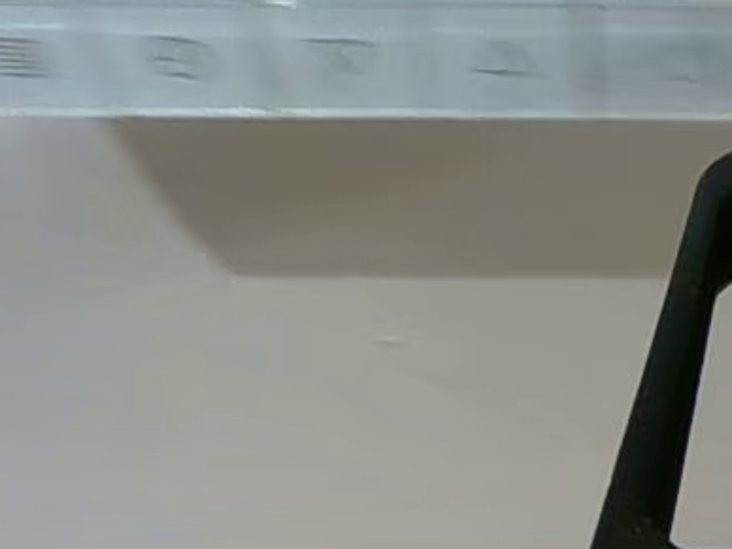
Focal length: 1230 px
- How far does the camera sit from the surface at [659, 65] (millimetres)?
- Somewhere near 120 mm.
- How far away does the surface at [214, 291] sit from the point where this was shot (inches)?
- It's roughly 7.4 in from the lens.
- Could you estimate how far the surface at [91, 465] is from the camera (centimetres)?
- I'd estimate 22.8 cm.
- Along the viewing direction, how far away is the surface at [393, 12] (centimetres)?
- 12.2 cm, roughly.
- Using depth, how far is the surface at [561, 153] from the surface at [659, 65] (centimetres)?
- About 3.6 cm apart.
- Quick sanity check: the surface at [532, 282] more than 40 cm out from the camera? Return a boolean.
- false
